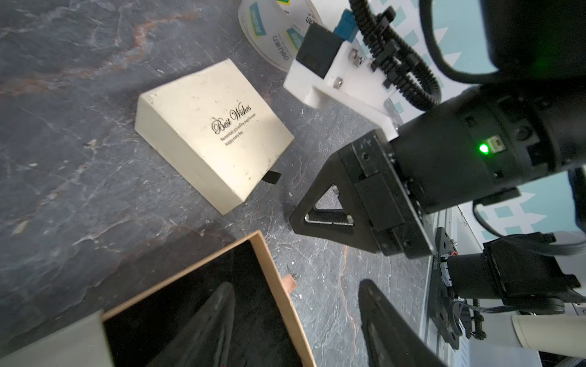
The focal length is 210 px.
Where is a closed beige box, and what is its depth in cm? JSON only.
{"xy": [215, 139], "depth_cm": 13.0}
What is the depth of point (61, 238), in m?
0.100
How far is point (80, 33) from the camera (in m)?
0.134
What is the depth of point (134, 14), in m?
0.162
